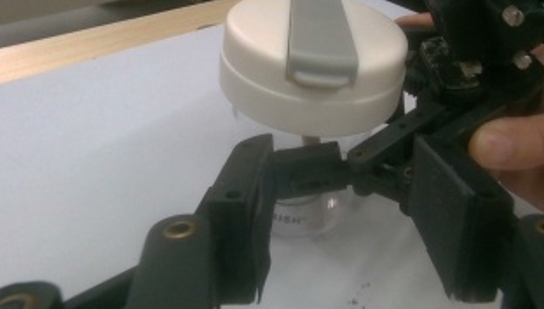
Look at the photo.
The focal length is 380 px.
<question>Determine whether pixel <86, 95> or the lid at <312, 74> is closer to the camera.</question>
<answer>lid at <312, 74></answer>
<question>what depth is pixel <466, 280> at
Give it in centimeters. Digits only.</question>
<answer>7.4</answer>
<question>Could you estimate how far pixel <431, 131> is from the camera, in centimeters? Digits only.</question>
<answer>15.2</answer>
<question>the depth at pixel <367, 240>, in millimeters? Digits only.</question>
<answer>220</answer>
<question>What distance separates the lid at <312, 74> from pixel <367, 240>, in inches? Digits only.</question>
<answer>4.9</answer>
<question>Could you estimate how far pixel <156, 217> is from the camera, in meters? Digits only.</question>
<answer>0.223</answer>
